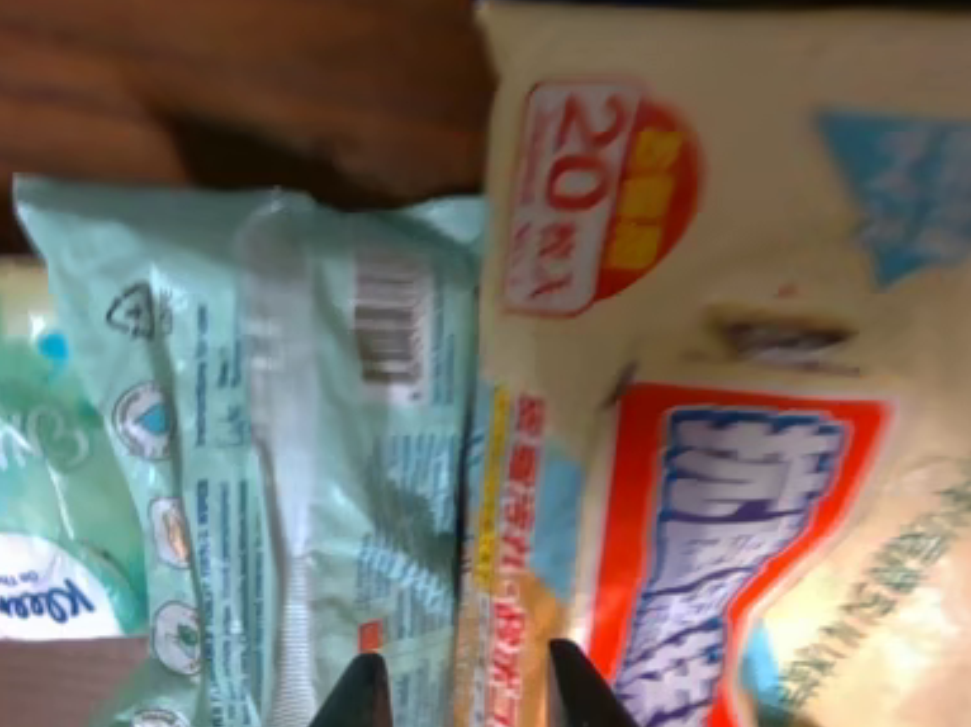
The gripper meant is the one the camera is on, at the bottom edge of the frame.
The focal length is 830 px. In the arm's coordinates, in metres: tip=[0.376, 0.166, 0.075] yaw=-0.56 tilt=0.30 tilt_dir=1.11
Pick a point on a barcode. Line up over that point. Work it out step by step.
Barcode: at (394, 282)
Spot straight below the gripper: (457, 565)
Error right in the picture ≈ -0.012 m
Error up in the picture ≈ 0.053 m
Picture right, in the arm's axes = (cos(yaw), sin(yaw)) = (cos(-0.56), sin(-0.56)) = (0.847, -0.531)
Picture up, in the arm's axes = (-sin(yaw), cos(yaw)) = (0.531, 0.847)
Move = error right × picture right + error up × picture up = -0.012 × (0.847, -0.531) + 0.053 × (0.531, 0.847) = (0.018, 0.051) m
Goal = tip + move = (0.376, 0.166) + (0.018, 0.051) = (0.394, 0.217) m
Distance to move = √(0.018² + 0.051²) = 0.054 m
Lined up before the move (within 0.02 m)? 0.054 ≥ 0.02, so no
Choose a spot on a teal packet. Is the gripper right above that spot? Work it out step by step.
Teal packet: at (270, 312)
Spot straight below the gripper: (457, 565)
Error right in the picture ≈ -0.031 m
Error up in the picture ≈ 0.047 m
Picture right, in the arm's axes = (cos(yaw), sin(yaw)) = (cos(-0.56), sin(-0.56)) = (0.847, -0.531)
Picture up, in the arm's axes = (-sin(yaw), cos(yaw)) = (0.531, 0.847)
Move = error right × picture right + error up × picture up = -0.031 × (0.847, -0.531) + 0.047 × (0.531, 0.847) = (-0.001, 0.056) m
Goal = tip + move = (0.376, 0.166) + (-0.001, 0.056) = (0.375, 0.222) m
Distance to move = √((-0.001)² + 0.056²) = 0.056 m
Lined up (within 0.02 m)? 0.056 ≥ 0.02, so no
